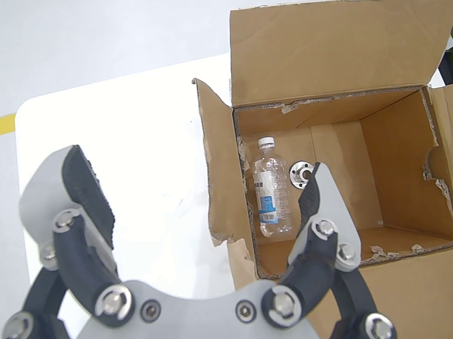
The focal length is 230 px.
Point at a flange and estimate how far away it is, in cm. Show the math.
Position in the image: (301, 174)
Opposite edges: (293, 186), (304, 161)
Size in pixels = √((304 - 293)² + (186 - 161)²) = 27 px
True size ≈ 5.6 cm
Distance = focal length × true size / size in pixels = 230 × 5.6 / 27 = 47.7 cm
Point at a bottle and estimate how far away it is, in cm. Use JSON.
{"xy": [271, 195], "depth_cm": 40.9}
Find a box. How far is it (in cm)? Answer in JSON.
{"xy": [382, 298], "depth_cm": 25.7}
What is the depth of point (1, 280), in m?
1.010
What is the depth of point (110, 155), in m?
0.477
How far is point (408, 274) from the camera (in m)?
0.266
